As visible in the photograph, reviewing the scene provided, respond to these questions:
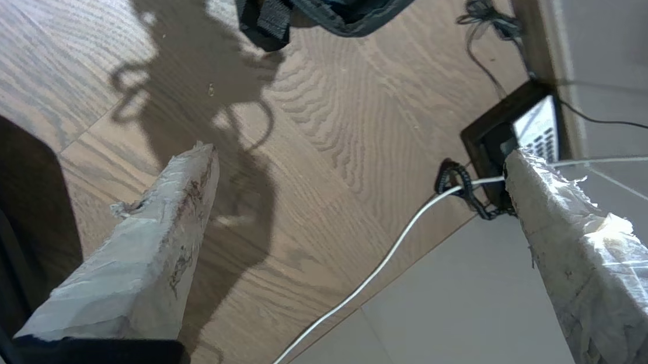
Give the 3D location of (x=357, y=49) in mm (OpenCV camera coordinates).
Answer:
(47, -185, 527)

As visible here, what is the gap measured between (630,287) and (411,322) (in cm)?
72.7

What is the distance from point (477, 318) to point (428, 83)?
1.392 ft

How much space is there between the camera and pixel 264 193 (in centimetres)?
59.8

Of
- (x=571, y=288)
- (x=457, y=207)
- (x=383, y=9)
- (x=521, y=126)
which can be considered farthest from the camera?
(x=457, y=207)

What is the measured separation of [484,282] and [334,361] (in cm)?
35.0

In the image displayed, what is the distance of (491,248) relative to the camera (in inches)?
28.90

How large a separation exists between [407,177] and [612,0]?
37.6 cm

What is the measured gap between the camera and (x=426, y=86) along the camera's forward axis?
0.596m

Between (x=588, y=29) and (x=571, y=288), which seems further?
(x=588, y=29)

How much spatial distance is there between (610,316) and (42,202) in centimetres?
59.0

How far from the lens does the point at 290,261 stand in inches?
27.35

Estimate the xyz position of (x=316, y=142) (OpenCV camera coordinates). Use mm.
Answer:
(-11, -61, 581)

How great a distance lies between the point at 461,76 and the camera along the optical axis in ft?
1.994

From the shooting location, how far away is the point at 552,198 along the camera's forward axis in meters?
0.096

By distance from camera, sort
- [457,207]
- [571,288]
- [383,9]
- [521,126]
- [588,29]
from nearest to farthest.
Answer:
[571,288], [383,9], [588,29], [521,126], [457,207]

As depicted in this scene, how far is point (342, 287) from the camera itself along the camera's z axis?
0.782 metres

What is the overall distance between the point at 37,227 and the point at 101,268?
21.51 inches

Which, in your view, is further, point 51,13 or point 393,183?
point 393,183

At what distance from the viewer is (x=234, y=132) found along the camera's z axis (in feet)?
1.733

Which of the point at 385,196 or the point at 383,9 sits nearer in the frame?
the point at 383,9

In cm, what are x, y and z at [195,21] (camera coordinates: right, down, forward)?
(-15.0, -18.7, 44.1)

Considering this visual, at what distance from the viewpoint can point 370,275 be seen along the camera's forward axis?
2.598 ft
